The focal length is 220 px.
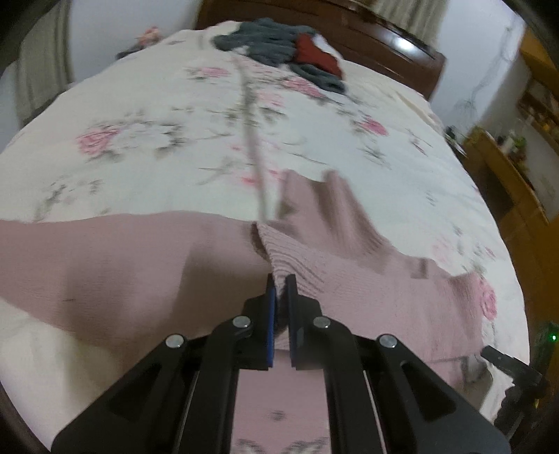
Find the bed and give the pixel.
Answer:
(147, 105)

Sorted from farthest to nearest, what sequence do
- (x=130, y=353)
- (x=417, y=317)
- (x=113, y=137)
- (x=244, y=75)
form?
(x=244, y=75), (x=113, y=137), (x=417, y=317), (x=130, y=353)

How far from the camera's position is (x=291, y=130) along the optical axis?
1.431 feet

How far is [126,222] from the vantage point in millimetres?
212

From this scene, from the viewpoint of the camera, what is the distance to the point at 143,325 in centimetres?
16.0

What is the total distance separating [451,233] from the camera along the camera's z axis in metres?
0.370

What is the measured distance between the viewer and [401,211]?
0.368 meters

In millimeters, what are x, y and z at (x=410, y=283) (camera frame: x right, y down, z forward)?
(186, 75, 262)

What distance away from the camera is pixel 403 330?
0.212 meters

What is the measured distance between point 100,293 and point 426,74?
197.0 cm

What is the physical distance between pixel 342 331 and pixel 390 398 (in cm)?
3.3

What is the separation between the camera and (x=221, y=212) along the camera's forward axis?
271mm

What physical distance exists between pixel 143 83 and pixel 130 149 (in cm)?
33.0

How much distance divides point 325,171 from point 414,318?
289 millimetres

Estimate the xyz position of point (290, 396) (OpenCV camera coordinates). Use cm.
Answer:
(1.0, 16.1, 16.3)

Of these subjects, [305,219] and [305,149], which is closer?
[305,219]

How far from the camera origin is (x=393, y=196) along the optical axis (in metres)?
0.389

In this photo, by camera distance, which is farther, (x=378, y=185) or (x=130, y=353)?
(x=378, y=185)
